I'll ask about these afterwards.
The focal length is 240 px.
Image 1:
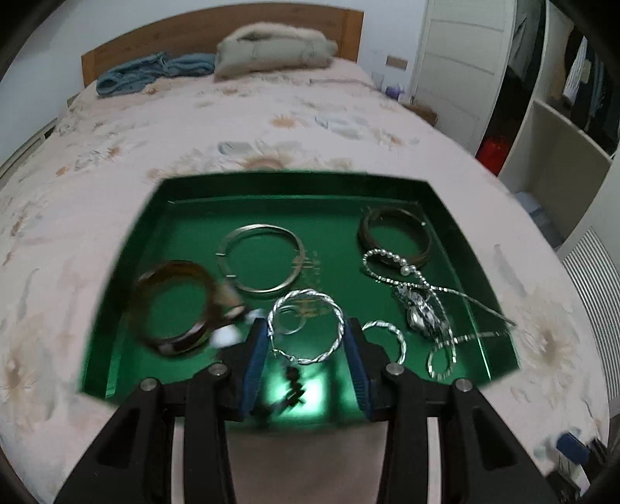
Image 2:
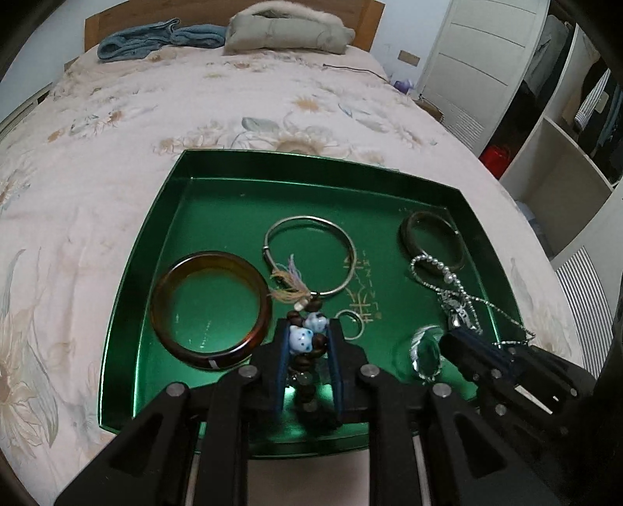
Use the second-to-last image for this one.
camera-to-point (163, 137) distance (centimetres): 35.8
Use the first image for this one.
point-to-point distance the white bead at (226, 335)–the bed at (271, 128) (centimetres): 36.9
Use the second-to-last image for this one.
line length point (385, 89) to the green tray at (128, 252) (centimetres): 164.0
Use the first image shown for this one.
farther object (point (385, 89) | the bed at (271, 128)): point (385, 89)
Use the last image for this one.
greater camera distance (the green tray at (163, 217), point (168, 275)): green tray at (163, 217)
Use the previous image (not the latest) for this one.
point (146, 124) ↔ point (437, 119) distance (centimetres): 154.7
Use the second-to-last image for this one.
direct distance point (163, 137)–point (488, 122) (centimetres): 137.9
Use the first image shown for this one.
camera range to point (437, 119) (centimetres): 116.0
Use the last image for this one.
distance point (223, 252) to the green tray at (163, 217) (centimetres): 6.0
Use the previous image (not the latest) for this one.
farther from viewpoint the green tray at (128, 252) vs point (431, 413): green tray at (128, 252)
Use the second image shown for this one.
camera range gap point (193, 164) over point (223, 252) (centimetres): 4.0
